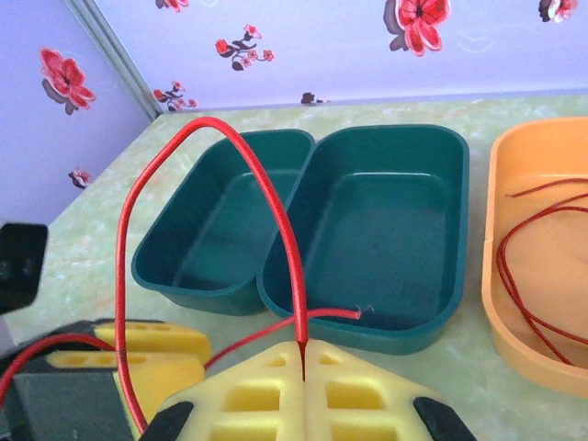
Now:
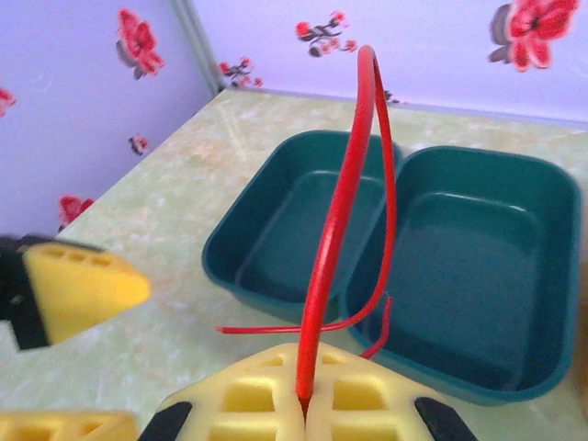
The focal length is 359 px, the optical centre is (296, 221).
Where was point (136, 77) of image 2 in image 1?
[68, 113]
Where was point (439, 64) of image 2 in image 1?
[349, 60]
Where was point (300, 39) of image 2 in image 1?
[222, 55]
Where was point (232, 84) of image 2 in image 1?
[169, 108]
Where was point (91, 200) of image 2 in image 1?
hidden
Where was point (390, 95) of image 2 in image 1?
[313, 96]
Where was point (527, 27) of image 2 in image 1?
[414, 15]
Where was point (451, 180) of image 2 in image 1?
[364, 159]
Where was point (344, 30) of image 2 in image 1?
[258, 42]
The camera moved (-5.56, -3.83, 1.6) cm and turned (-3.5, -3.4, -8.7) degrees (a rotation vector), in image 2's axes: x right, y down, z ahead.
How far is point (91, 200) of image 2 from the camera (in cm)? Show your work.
Match in image 1: hidden, so can't triangulate
Depth by eye: about 67.8 cm
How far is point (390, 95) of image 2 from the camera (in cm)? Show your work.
Match in image 1: (313, 96)
Lens distortion: small
Without the rotation = (313, 96) rotated by (3.5, 3.4, 8.7) degrees = (356, 76)
Shift in x = 356 - 390 = -34 px
Pixels from centre = 356 - 296 = 60 px
Depth = (focal length * move right - pixels from centre * move ahead) / shift = (359 * (-5.56) - 60 * 1.6) / (-34) = (-1996.04 - 96) / (-34) = -2092.04 / (-34) = 61.5 cm
